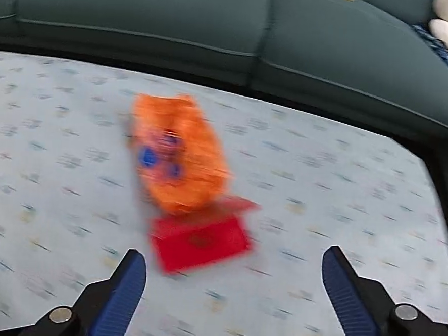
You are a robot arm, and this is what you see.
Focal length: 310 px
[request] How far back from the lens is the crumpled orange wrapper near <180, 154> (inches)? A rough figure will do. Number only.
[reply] 12
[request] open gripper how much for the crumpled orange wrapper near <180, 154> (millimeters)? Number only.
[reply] 90
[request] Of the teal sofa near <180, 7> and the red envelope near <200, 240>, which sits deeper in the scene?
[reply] teal sofa
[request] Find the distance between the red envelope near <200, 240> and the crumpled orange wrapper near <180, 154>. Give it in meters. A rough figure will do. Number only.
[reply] 0.09
